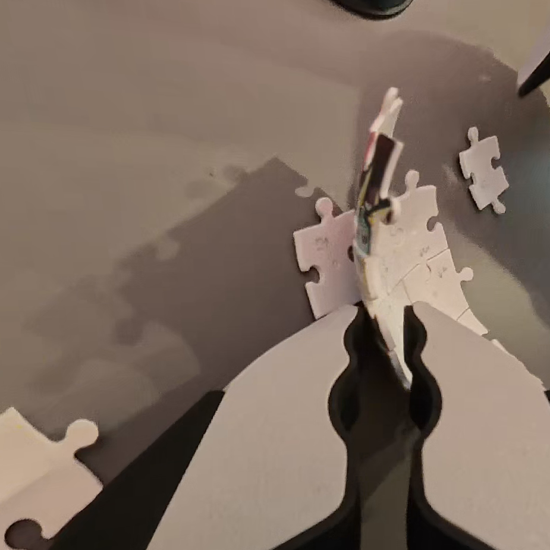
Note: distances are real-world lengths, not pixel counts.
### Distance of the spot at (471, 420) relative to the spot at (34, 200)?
99 mm

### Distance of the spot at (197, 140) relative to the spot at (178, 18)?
31 mm

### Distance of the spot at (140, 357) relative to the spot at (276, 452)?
51 mm

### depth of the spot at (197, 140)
139 mm

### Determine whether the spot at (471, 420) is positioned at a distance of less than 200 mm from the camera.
yes

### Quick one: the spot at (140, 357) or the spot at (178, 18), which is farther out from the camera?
the spot at (178, 18)

